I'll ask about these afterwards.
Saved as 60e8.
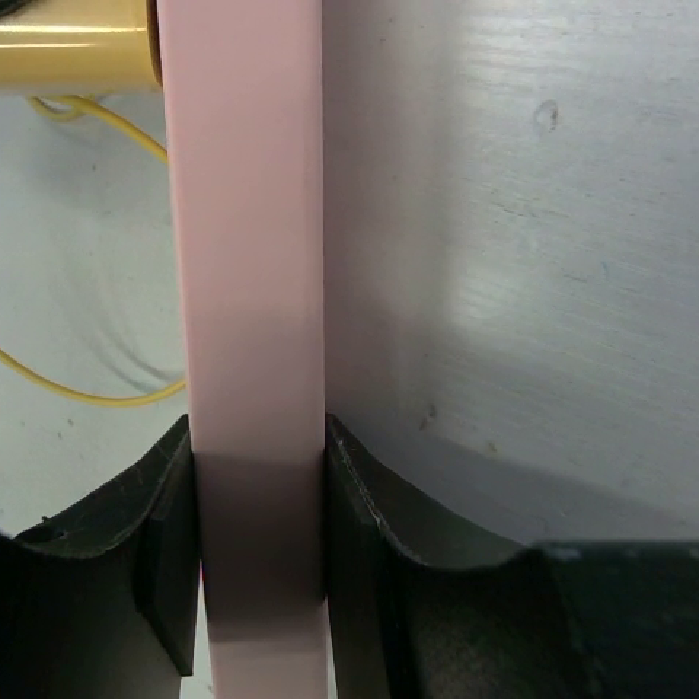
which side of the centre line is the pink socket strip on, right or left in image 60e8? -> left
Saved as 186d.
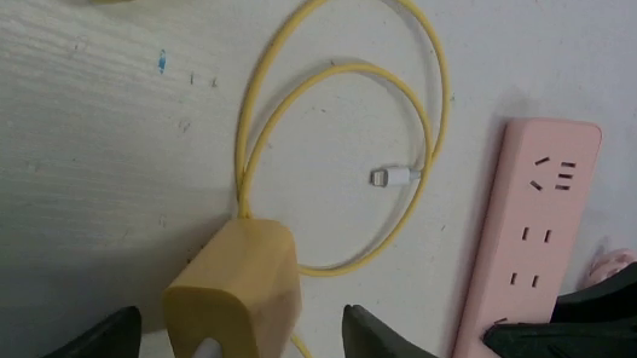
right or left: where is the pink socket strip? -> right
